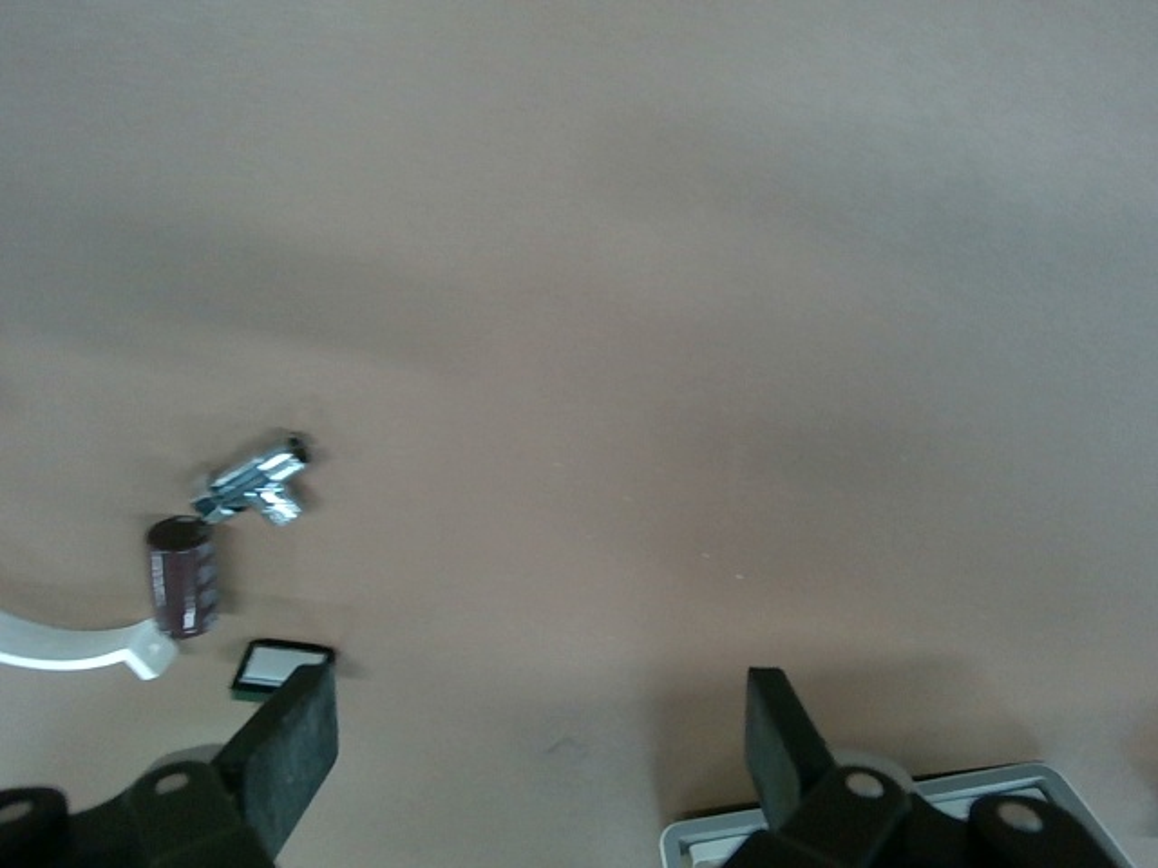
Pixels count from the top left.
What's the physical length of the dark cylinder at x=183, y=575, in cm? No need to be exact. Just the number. 7
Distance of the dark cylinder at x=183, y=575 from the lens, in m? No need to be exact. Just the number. 0.35
